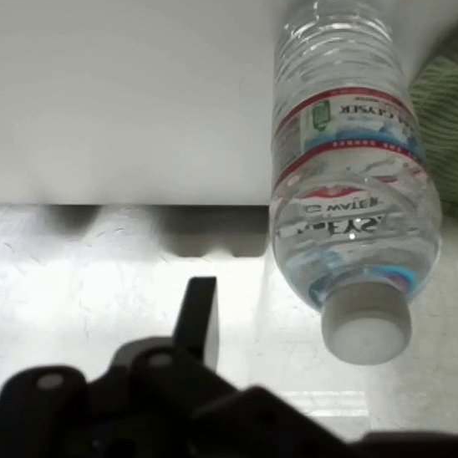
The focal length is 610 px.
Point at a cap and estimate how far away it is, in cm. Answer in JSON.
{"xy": [363, 310], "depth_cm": 18.3}
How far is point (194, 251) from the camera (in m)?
0.405
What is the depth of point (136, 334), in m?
0.346
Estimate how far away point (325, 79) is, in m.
0.246
